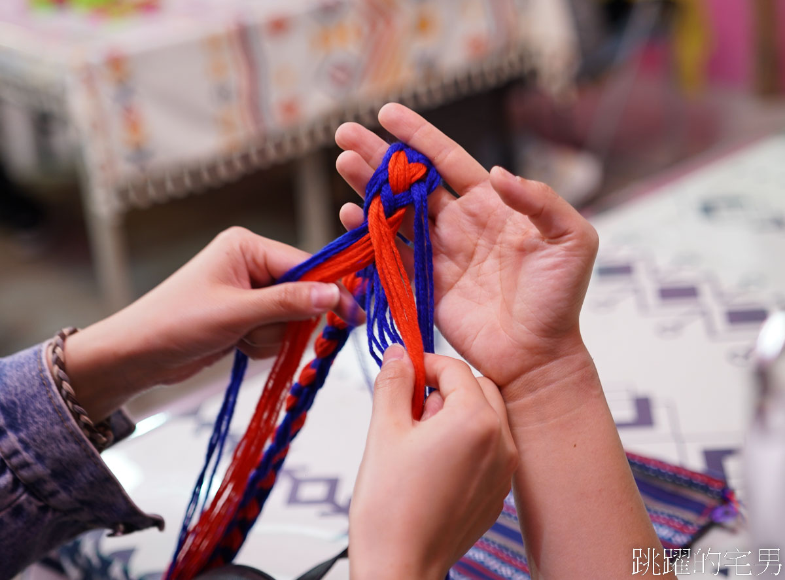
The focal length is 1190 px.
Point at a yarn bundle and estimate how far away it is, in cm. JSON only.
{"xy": [385, 325], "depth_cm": 56.3}
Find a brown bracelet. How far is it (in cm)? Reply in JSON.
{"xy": [69, 397], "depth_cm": 57.1}
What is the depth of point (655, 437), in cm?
67.9
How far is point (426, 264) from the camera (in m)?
0.563
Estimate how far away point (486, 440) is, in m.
0.477
